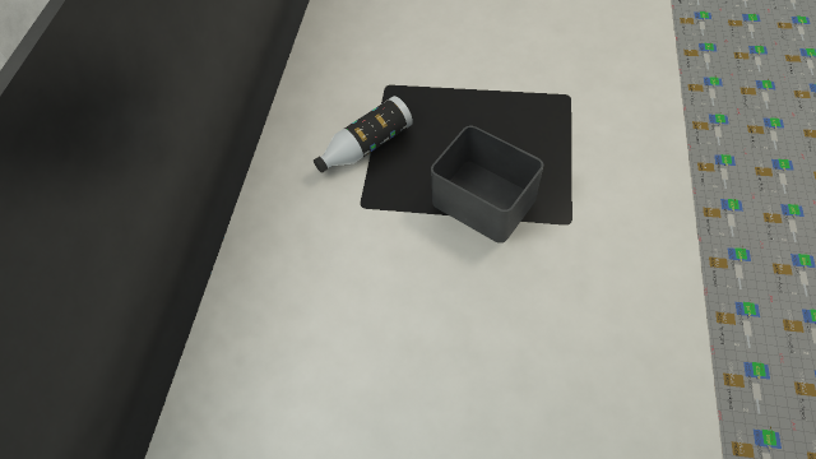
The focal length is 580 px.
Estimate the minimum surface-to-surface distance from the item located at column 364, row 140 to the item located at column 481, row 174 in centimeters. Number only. 13.0
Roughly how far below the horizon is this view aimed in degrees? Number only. 59
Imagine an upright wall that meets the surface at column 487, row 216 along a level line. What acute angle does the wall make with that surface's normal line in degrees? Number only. 90
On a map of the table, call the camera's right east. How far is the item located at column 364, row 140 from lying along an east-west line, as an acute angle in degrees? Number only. 39
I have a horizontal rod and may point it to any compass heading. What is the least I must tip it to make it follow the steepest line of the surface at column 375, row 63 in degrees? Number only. 0
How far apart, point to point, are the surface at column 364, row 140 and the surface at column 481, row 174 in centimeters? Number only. 23.7
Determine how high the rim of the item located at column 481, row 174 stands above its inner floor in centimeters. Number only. 10.2
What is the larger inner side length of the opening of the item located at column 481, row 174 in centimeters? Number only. 15.5
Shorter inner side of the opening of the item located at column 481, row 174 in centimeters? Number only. 12.3
